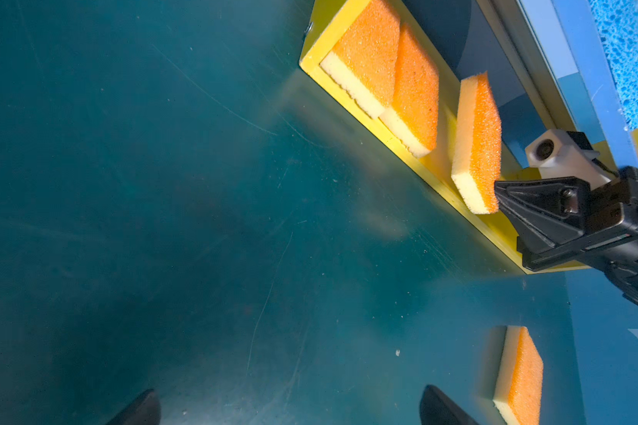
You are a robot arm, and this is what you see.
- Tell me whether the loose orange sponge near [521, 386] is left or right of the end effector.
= right
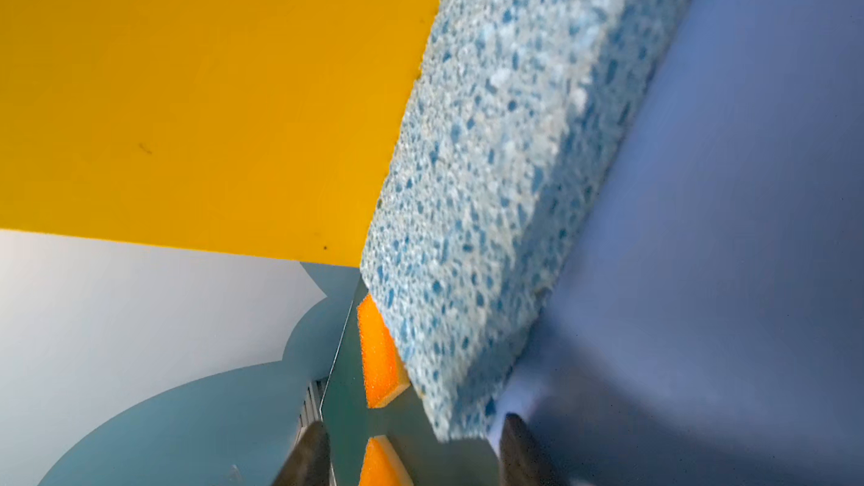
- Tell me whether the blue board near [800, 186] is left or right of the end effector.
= right
